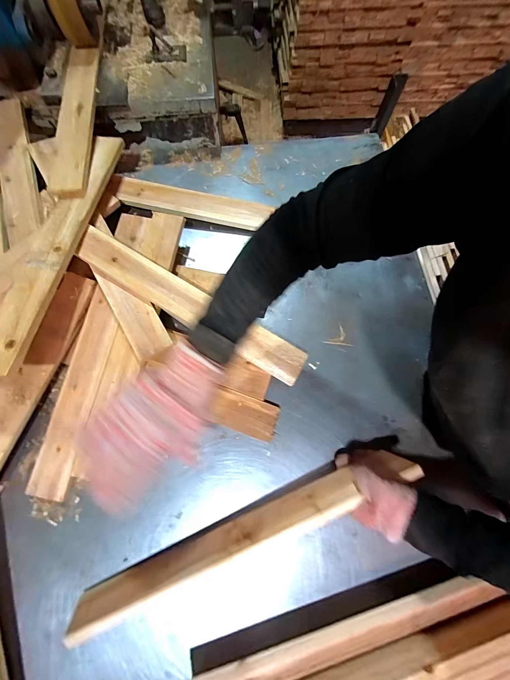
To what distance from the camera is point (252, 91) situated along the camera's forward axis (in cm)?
176.9

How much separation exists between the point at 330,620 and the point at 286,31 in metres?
1.984

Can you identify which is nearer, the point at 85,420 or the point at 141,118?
the point at 85,420

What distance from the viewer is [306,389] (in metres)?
0.497

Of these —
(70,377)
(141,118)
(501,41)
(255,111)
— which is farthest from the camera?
(255,111)

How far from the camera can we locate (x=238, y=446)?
46.9 centimetres

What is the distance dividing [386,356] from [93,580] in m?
0.572

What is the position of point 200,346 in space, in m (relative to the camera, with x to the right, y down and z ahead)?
(-0.061, 0.007, 0.319)

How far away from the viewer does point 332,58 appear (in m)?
1.257

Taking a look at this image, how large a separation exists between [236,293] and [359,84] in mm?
1668

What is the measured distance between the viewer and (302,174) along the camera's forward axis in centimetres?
65.1

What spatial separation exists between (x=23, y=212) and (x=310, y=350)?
59.9 cm

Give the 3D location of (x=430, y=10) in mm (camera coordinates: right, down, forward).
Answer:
(680, -1280, 1109)

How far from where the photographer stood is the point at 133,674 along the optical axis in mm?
385

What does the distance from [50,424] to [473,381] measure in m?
0.561

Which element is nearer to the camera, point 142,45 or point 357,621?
point 357,621

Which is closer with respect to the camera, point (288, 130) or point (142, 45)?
point (142, 45)

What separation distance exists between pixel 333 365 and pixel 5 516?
567mm

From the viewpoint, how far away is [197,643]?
0.389m

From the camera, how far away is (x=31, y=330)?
40.0cm

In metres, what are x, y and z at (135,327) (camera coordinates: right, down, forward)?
(-0.198, -0.021, 0.472)

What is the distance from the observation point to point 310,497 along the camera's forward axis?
39.5cm

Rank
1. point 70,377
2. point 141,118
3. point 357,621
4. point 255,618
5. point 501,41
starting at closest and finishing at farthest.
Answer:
point 357,621, point 255,618, point 70,377, point 141,118, point 501,41
